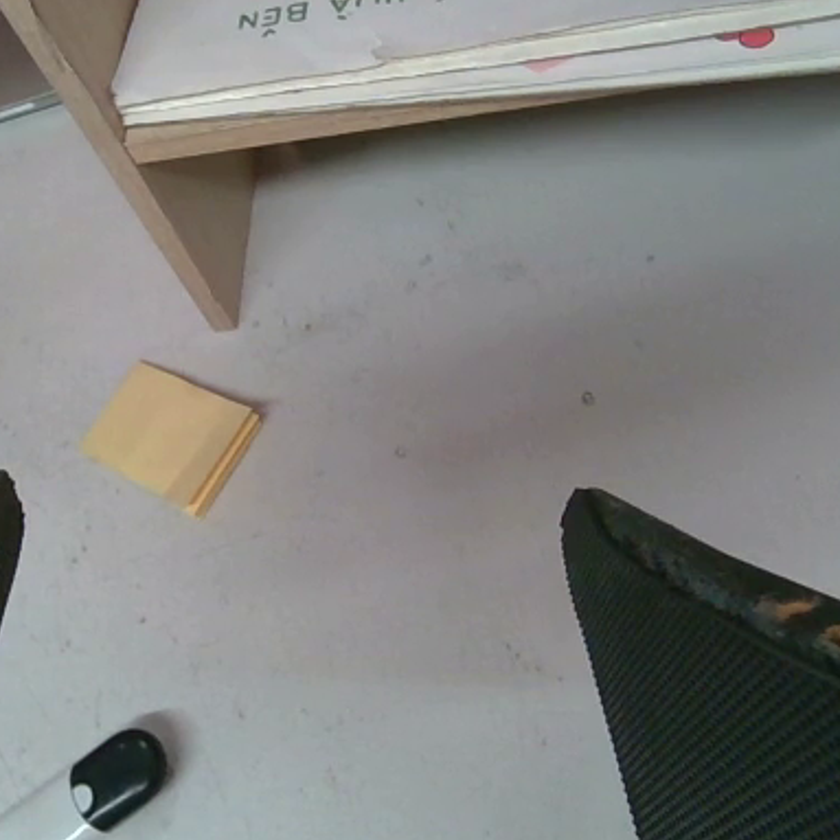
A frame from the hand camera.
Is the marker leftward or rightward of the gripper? left
